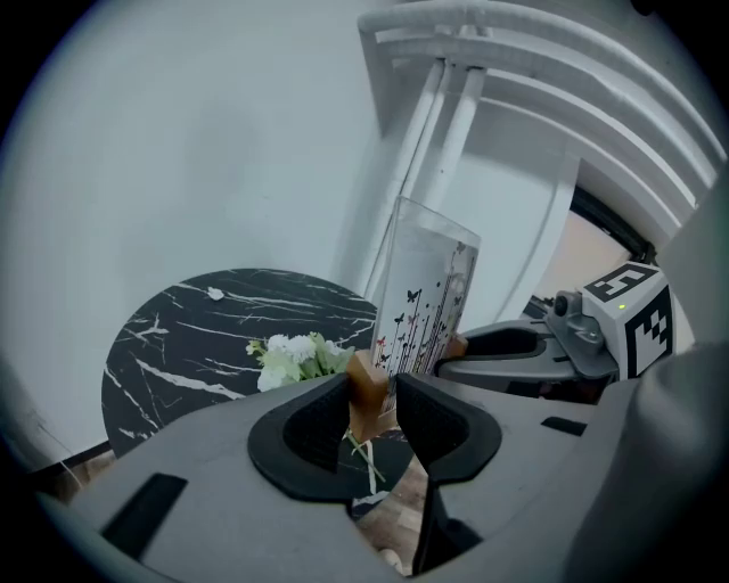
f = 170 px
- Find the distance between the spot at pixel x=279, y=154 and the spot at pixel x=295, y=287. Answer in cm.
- Around 50.4 centimeters.
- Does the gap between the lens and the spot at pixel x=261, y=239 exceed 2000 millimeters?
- No
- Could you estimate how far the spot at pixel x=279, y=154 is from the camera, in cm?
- It's 49.4 centimeters away.
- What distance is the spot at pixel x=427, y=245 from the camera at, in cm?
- Approximately 9.6 centimeters.
